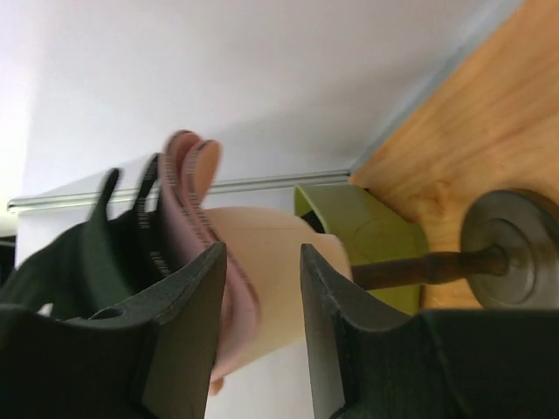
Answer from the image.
Query: At what distance from the camera does pixel x=104, y=168 appear? Answer in mm.
Result: 769 millimeters
Query: Distance of pixel x=89, y=161 from the lens? Answer in mm.
Result: 717 millimeters
Query: Depth estimate for pixel x=234, y=26, please. Answer in mm.
Result: 371 millimeters
Query: What distance separates pixel x=36, y=85 from the camera? Answer in mm.
Result: 438 millimeters
